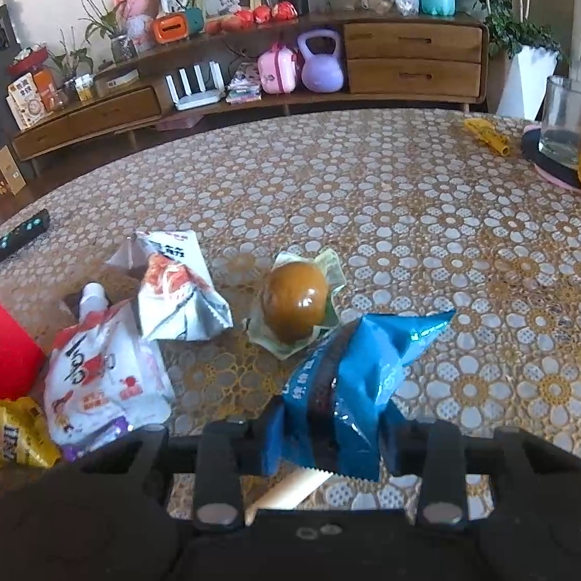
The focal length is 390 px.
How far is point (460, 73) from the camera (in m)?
1.150
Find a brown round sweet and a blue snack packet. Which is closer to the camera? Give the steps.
Brown round sweet: at (295, 290), depth ≈ 19.9 cm
Blue snack packet: at (336, 396), depth ≈ 11.4 cm
Comparison: 11.4 < 19.9
Closer to the camera: blue snack packet
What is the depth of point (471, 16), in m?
1.088
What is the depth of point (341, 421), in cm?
11.1
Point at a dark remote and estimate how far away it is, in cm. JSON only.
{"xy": [36, 224], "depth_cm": 33.2}
